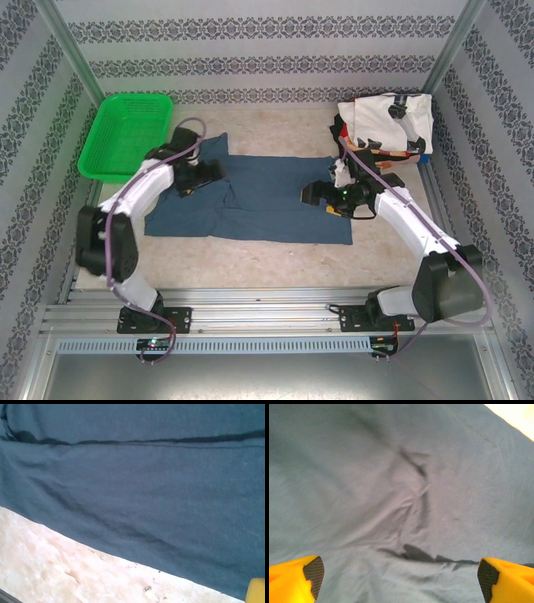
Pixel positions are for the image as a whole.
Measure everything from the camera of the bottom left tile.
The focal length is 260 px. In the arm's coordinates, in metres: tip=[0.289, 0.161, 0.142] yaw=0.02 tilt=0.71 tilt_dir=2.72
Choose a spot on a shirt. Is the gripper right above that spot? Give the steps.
Shirt: pixel (171, 465)
Going straight down, the gripper lands at: (224, 518)
Error right in the image ≈ -0.044 m
Error up in the image ≈ 0.038 m
Image right, in the arm's axes = (cos(yaw), sin(yaw)) = (cos(0.02), sin(0.02)) = (1.000, 0.020)
Image up, in the arm's axes = (-sin(yaw), cos(yaw)) = (-0.020, 1.000)
Move = error right × image right + error up × image up = -0.044 × (1.000, 0.020) + 0.038 × (-0.020, 1.000) = (-0.045, 0.037) m
Target = tip + move = (0.289, 0.161) + (-0.045, 0.037) = (0.244, 0.198) m
Distance to move = √((-0.045)² + 0.037²) = 0.058 m
Lined up (within 0.02 m)? 0.058 ≥ 0.02, so no
